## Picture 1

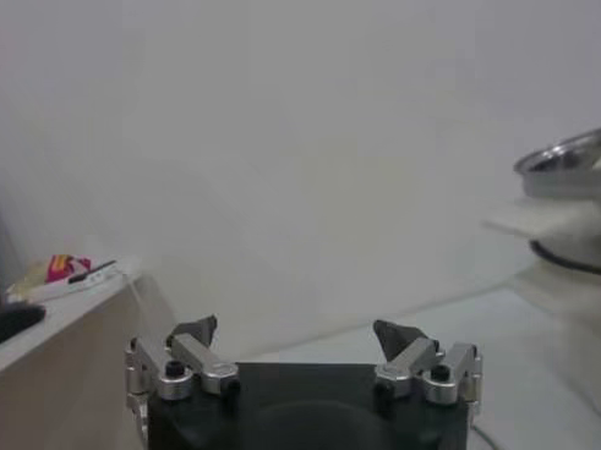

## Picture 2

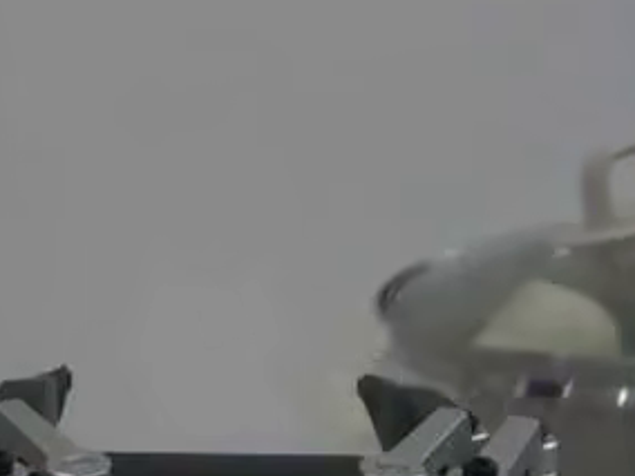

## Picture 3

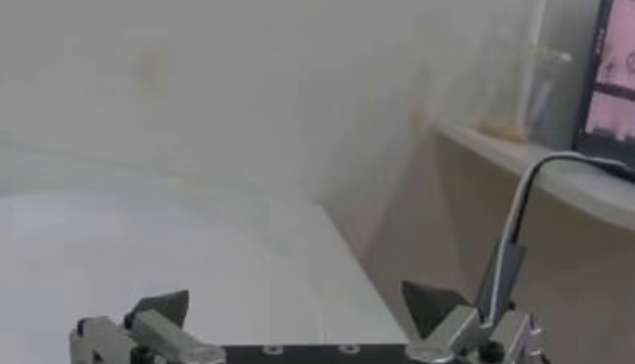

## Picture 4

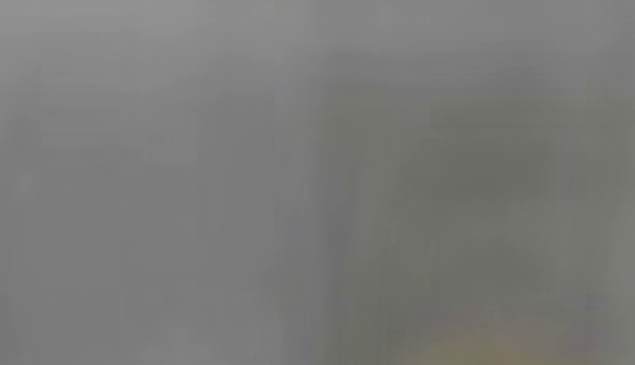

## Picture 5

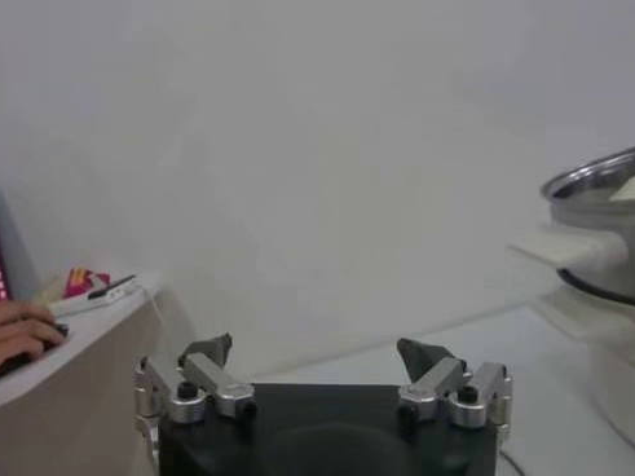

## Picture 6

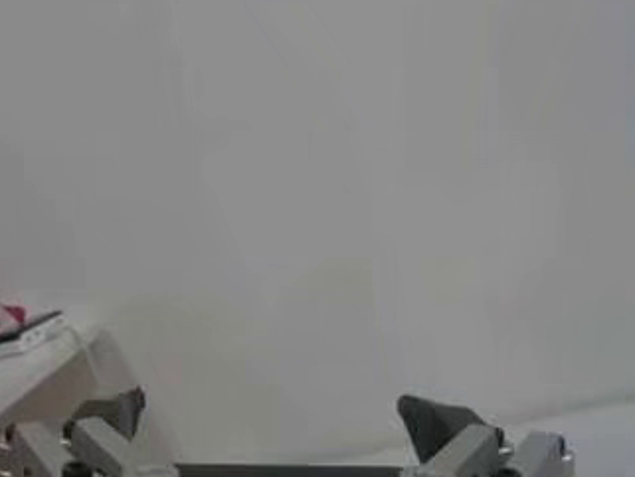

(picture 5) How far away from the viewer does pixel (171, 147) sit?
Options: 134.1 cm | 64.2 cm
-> 64.2 cm
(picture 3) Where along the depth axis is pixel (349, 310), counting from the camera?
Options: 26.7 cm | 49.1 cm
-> 49.1 cm
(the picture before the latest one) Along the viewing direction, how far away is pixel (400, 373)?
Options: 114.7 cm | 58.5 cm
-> 58.5 cm
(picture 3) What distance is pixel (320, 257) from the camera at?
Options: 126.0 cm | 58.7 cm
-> 58.7 cm
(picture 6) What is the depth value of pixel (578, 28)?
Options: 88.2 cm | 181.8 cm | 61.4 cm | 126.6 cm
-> 61.4 cm
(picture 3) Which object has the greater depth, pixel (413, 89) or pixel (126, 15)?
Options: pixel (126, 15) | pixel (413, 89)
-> pixel (413, 89)
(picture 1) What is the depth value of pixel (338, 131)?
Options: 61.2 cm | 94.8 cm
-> 61.2 cm
